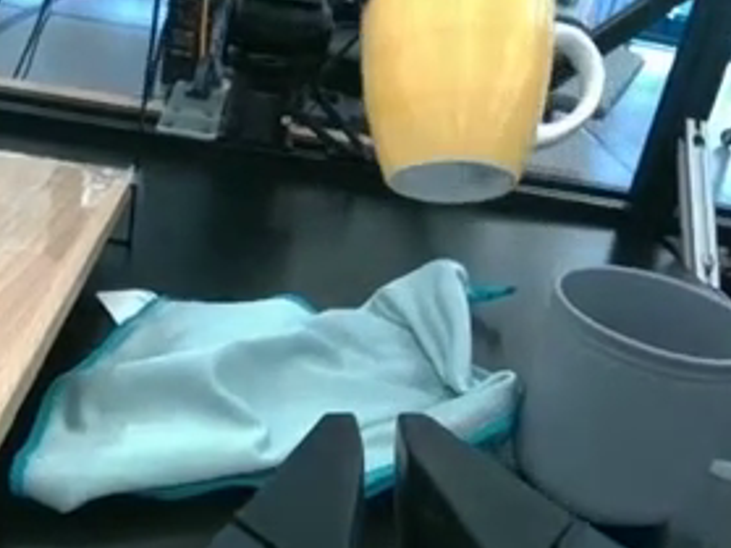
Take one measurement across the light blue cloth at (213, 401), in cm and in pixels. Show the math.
Actual span ≈ 21.0 cm
Opposite edges: (35, 426), (473, 365)
Span in pixels = √((473 - 35)² + (426 - 365)²) = 442 px
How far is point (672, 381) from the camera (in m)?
0.322
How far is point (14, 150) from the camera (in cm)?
68.8
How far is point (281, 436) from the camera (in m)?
0.356
